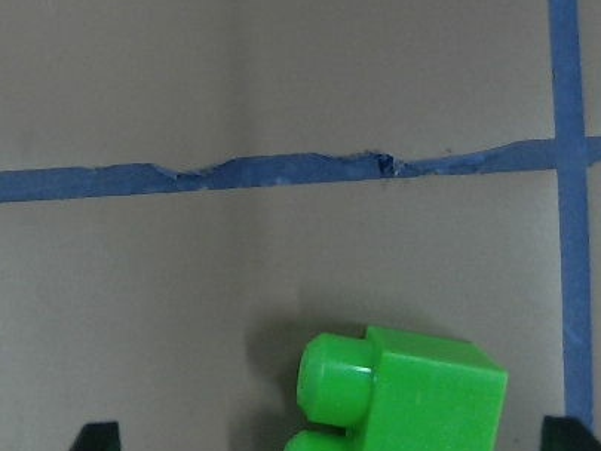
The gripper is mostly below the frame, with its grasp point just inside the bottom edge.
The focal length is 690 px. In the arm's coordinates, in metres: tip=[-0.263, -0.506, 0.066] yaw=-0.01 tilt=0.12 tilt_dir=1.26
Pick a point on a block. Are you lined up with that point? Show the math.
Block: at (416, 401)
Where the gripper would land: (311, 382)
Error right in the image ≈ 0.030 m
Error up in the image ≈ -0.005 m
Image right, in the arm's axes = (cos(yaw), sin(yaw)) = (cos(-0.01), sin(-0.01)) = (1.000, -0.010)
Image up, in the arm's axes = (-sin(yaw), cos(yaw)) = (0.010, 1.000)
Move = error right × image right + error up × image up = 0.030 × (1.000, -0.010) + (-0.005) × (0.010, 1.000) = (0.030, -0.005) m
Goal = tip + move = (-0.263, -0.506) + (0.030, -0.005) = (-0.233, -0.511) m
Distance to move = √(0.030² + (-0.005)²) = 0.030 m
Lined up (within 0.02 m)? 0.030 ≥ 0.02, so no
